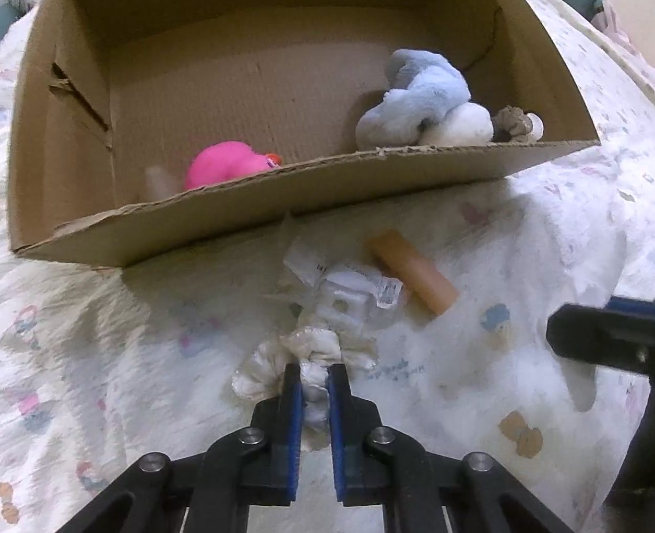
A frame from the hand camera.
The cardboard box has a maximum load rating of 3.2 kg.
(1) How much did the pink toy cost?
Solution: Can't tell from the photo
(2) Please compute the straight-line distance between the small brown plush at (519, 123) and the cream frilly cloth at (313, 350).
Solution: roughly 202 mm
(3) Give me the depth of the pink toy at (224, 170).
Solution: It's about 135 mm away.
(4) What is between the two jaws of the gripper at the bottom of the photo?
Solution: A shiny, cream-coloured ruffled fabric item
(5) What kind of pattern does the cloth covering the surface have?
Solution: It is a pale cloth with small, faded multicoloured prints scattered over it.
(6) The spot at (45, 287) to the tan cylinder at (415, 272), how far?
Solution: ~201 mm
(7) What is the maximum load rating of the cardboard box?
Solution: The cardboard box is rated for a maximum load of 3.2 kg.
